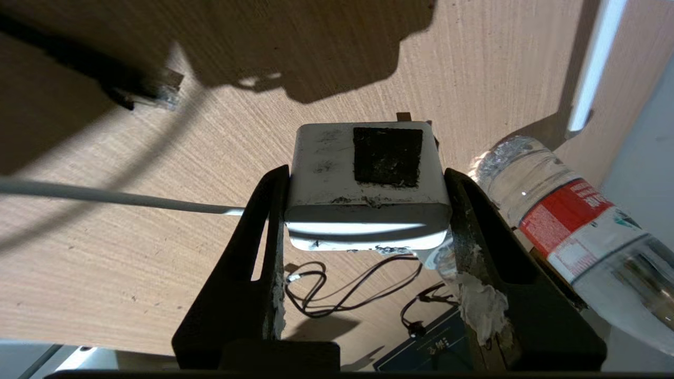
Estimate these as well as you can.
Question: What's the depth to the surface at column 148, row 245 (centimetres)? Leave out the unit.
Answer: 20.1

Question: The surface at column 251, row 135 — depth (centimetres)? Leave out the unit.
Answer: 17.8

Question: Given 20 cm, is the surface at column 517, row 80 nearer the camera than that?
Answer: No.

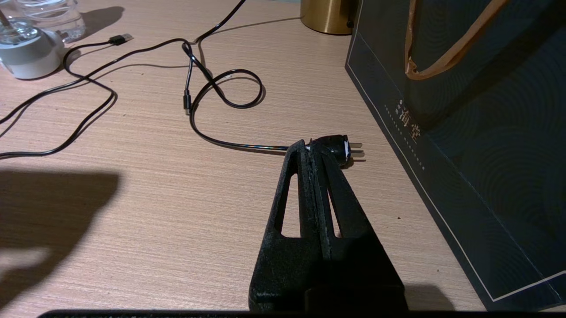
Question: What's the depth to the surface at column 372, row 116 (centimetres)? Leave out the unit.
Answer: 34.8

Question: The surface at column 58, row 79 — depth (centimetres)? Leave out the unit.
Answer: 38.5

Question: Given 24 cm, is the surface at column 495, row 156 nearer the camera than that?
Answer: Yes.

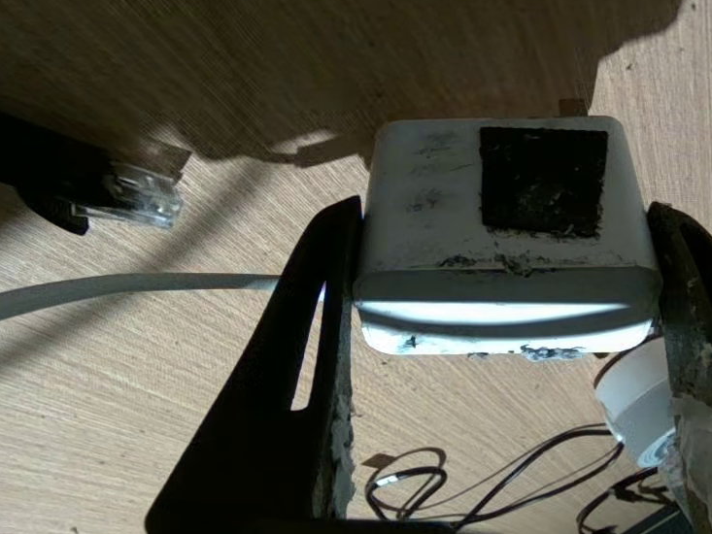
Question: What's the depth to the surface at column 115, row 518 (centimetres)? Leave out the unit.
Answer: 23.8

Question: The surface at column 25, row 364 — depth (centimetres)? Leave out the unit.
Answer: 16.7

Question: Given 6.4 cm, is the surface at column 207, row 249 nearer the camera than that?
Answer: No.

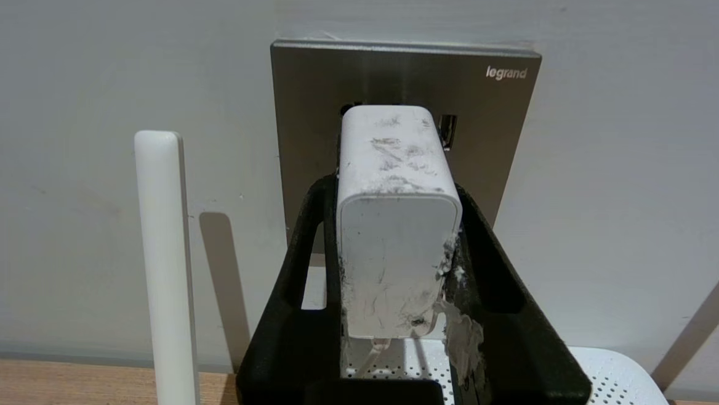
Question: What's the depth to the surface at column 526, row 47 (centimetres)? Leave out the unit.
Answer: 13.5

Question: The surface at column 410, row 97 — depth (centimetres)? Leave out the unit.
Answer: 13.6

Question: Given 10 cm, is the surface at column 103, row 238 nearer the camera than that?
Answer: No.

